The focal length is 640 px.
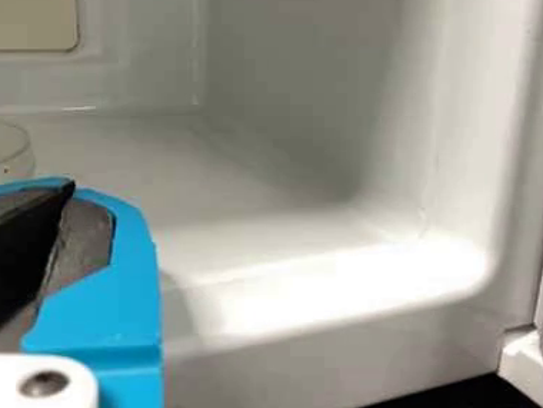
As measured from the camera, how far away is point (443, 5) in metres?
0.196

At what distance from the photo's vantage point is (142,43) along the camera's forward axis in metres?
0.368

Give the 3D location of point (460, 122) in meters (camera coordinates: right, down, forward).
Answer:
(0.058, -0.025, 0.198)

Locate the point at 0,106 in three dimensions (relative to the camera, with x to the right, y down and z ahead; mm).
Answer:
(-154, -55, 359)

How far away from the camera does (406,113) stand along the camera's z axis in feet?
0.722

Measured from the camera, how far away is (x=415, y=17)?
20.9 cm

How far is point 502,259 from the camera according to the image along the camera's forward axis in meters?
0.193

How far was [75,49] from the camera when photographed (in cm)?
35.7

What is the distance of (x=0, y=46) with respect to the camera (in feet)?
1.128

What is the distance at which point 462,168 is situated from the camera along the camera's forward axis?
0.199 m

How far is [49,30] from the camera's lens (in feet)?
1.143

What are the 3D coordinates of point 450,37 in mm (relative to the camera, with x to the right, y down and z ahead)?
(54, -50, 196)

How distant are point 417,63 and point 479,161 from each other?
0.134ft
